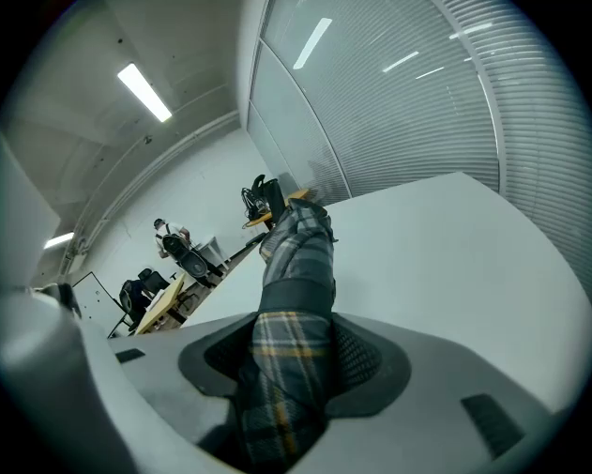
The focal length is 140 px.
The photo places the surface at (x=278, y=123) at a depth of 148 centimeters.
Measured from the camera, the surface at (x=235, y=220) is 305 centimeters away.
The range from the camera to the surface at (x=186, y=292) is 296 centimeters.
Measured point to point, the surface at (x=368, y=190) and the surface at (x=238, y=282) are 109 centimeters apart.
